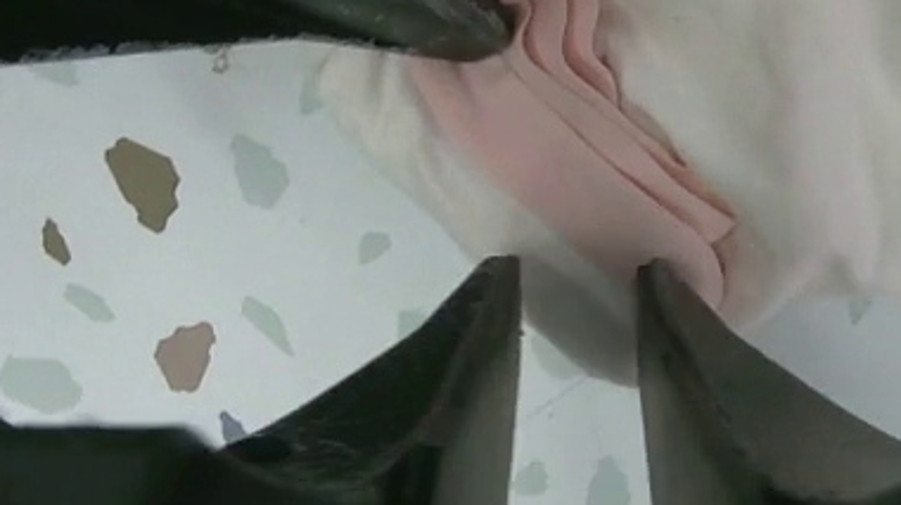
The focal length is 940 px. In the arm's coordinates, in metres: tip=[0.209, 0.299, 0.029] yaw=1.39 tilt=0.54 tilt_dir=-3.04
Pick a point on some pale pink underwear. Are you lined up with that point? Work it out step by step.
Pale pink underwear: pixel (534, 114)
Spot straight below the gripper: (574, 276)
Error right in the picture ≈ -0.006 m
Error up in the picture ≈ 0.026 m
Picture right, in the arm's axes = (cos(yaw), sin(yaw)) = (cos(1.39), sin(1.39)) = (0.180, 0.984)
Picture up, in the arm's axes = (-sin(yaw), cos(yaw)) = (-0.984, 0.180)
Move = error right × picture right + error up × picture up = -0.006 × (0.180, 0.984) + 0.026 × (-0.984, 0.180) = (-0.027, -0.001) m
Goal = tip + move = (0.209, 0.299) + (-0.027, -0.001) = (0.182, 0.298) m
Distance to move = √((-0.027)² + (-0.001)²) = 0.027 m
Lined up (within 0.02 m)? 0.027 ≥ 0.02, so no
